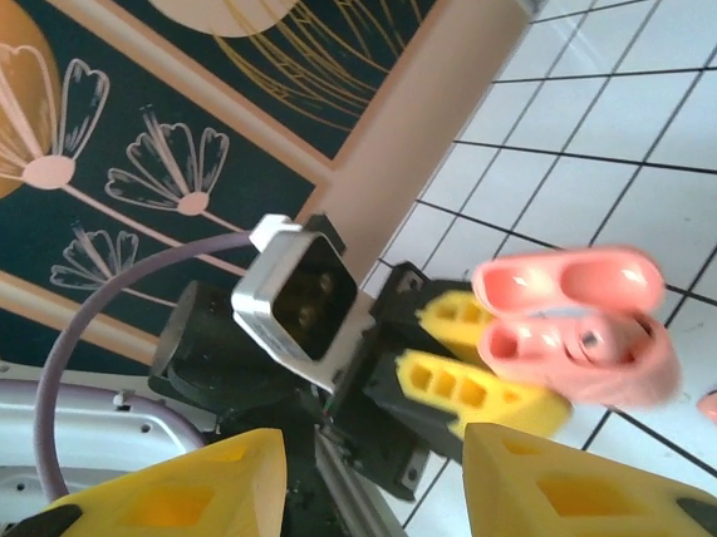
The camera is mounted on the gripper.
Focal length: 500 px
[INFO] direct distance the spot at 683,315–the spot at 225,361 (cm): 31.9
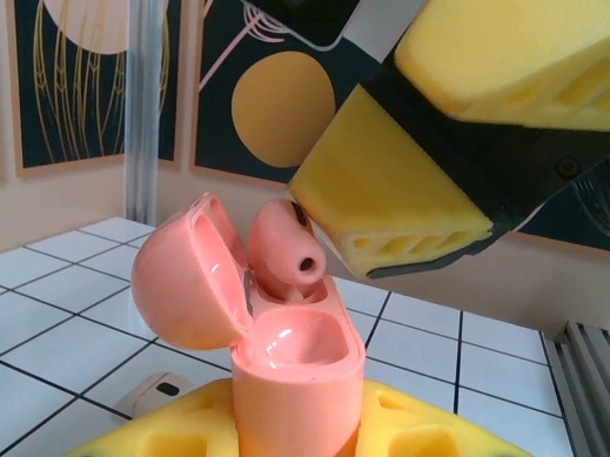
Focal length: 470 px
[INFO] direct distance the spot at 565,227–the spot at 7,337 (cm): 69.2
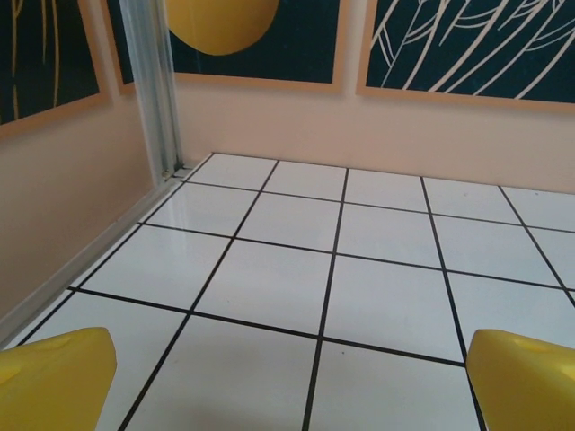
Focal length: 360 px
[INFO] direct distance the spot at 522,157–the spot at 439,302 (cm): 27.7
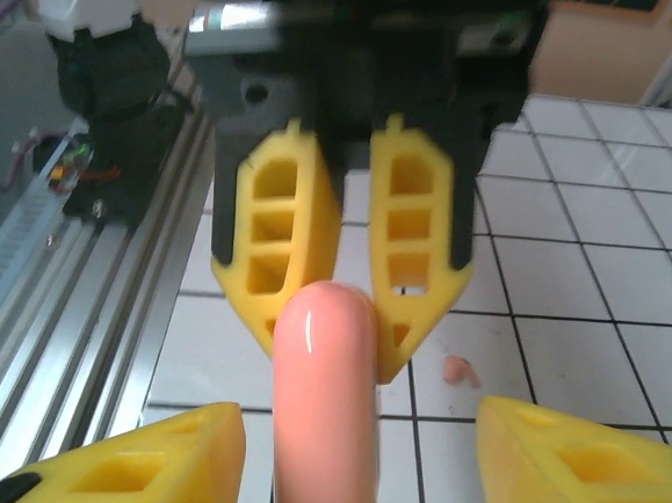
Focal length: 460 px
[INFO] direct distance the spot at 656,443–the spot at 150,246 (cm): 42.7
